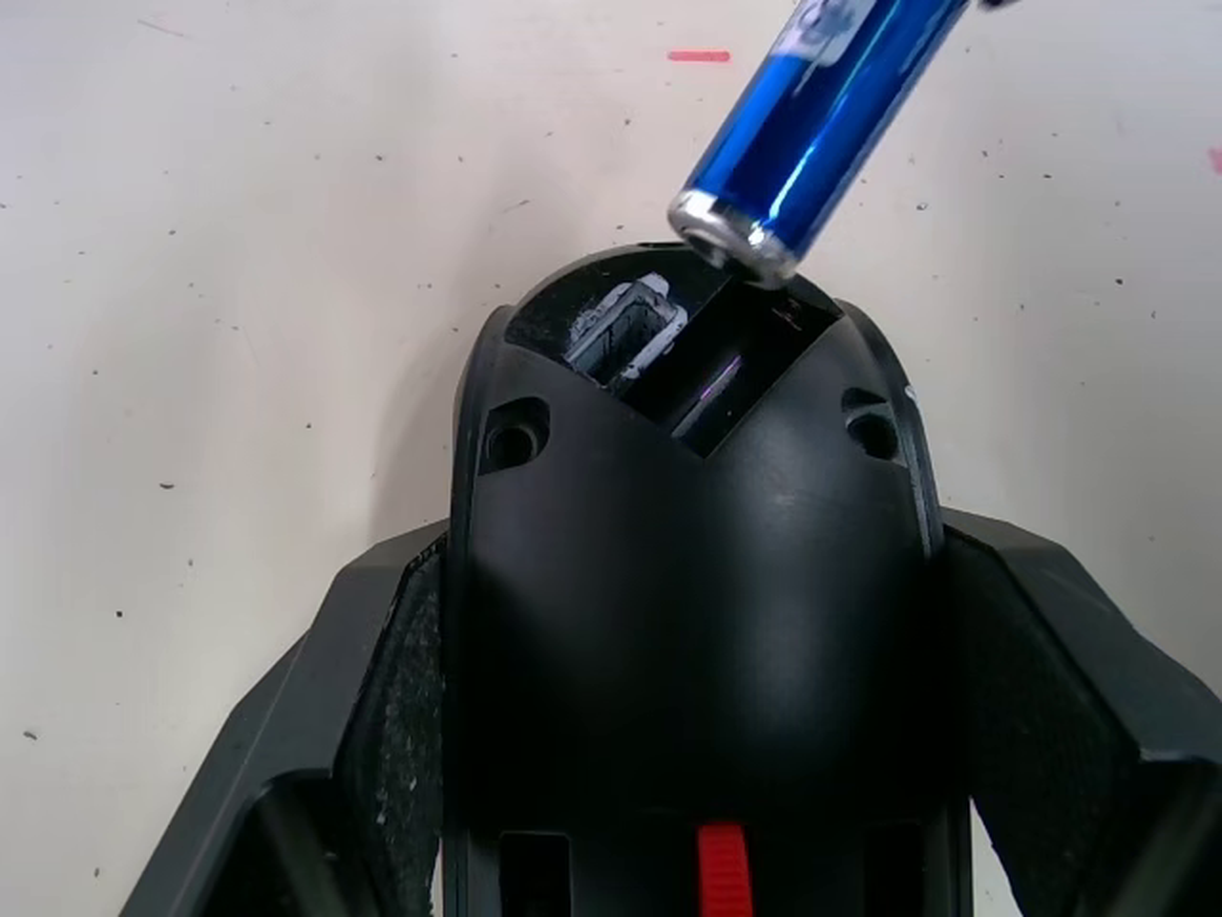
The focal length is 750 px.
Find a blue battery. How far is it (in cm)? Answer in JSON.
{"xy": [774, 172], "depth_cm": 7.0}
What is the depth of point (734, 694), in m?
0.075
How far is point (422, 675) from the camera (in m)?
0.072
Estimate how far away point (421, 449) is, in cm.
11.0
